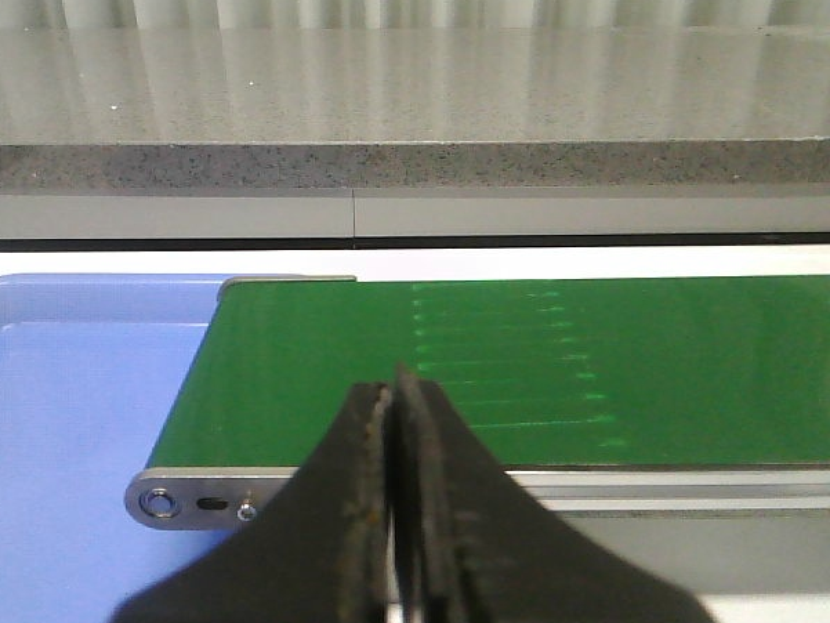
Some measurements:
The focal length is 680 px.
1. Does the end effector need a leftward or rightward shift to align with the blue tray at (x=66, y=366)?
left
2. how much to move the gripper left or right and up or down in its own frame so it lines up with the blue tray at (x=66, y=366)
19.6 cm left / 13.2 cm down
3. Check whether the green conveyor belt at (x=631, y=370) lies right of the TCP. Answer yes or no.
yes
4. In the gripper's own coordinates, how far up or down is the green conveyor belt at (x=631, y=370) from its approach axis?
7.8 cm down
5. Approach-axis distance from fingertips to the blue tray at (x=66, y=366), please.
28.6 cm
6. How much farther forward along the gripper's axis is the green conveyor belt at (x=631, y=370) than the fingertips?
17.6 cm
